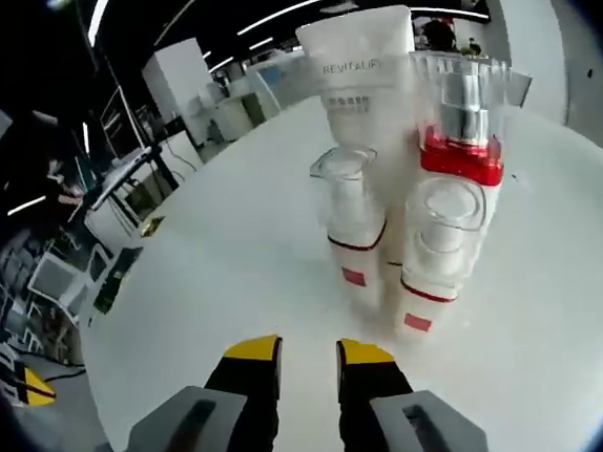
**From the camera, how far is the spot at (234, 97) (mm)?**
2854

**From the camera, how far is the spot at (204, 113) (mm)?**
3656

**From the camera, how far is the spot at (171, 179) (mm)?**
771

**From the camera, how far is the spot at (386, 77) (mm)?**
74

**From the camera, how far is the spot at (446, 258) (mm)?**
69

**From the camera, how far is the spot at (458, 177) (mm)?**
67

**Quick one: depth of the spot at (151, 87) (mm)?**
3150

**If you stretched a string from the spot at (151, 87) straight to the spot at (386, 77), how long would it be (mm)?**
5244

